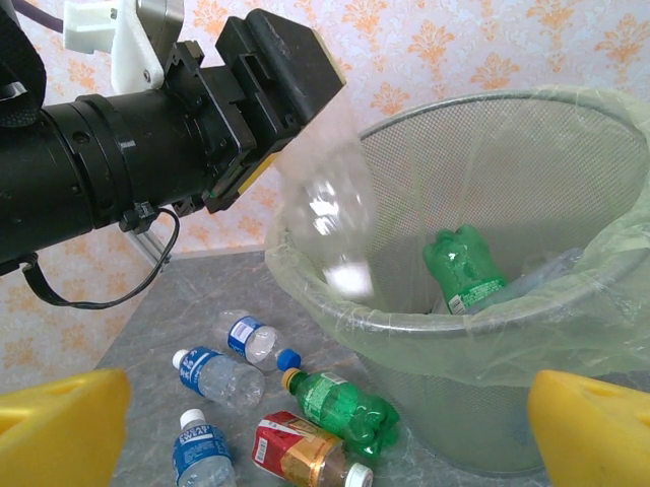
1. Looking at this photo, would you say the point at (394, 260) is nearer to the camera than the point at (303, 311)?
Yes.
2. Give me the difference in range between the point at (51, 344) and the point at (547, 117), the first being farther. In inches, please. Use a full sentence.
The extra depth of the point at (51, 344) over the point at (547, 117) is 16.3 in.
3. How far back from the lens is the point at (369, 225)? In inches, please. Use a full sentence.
The range from the camera to the point at (369, 225) is 12.0 in.
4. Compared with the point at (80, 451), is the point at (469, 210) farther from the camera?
Yes.
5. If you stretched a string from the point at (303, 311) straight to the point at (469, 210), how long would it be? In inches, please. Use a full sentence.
Between the point at (303, 311) and the point at (469, 210), the distance is 12.7 in.
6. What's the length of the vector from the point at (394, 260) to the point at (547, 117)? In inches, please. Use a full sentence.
The distance from the point at (394, 260) to the point at (547, 117) is 8.4 in.
